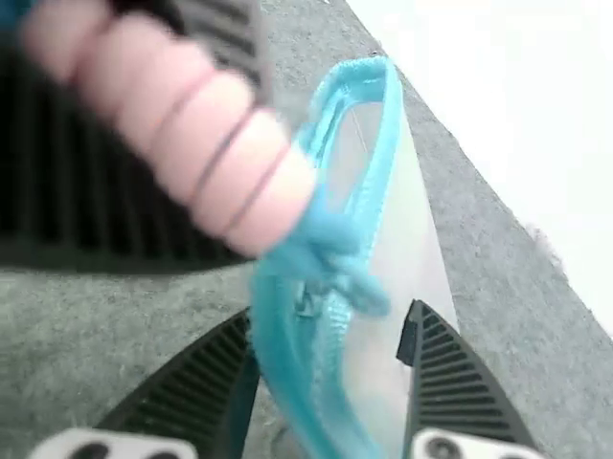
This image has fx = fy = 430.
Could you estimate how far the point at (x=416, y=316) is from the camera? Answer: 12.4 cm
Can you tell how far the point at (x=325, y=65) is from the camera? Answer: 44.2 cm
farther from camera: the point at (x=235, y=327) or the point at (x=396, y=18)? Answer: The point at (x=396, y=18)
